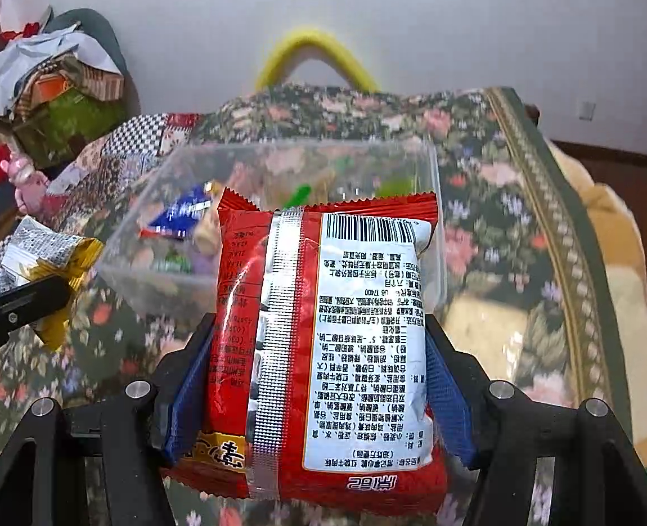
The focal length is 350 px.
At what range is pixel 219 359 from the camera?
9.2 cm

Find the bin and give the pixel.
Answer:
[146,252]

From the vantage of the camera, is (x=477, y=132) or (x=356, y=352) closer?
(x=356, y=352)

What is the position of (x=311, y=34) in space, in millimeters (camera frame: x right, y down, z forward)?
(-42, -887, 1147)

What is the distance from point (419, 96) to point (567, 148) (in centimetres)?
120.2

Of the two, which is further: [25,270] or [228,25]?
[228,25]

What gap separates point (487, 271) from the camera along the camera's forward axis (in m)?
0.267

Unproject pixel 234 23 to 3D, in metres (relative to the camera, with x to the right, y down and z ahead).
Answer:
(-0.363, -0.967, 1.139)

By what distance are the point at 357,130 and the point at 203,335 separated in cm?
46.8

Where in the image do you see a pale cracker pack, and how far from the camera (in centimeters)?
(489, 329), 19.8 centimeters

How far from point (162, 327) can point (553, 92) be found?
1.641 meters

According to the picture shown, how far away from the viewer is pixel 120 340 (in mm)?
276

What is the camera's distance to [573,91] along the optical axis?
3.627ft

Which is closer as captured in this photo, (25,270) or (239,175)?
(25,270)

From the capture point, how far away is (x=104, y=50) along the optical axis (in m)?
1.088

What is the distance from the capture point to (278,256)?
104 mm

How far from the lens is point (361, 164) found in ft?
0.978

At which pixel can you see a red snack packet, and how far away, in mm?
[320,347], 94 mm

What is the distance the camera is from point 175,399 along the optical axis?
0.072 m

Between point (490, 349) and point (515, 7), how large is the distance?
139.9 centimetres
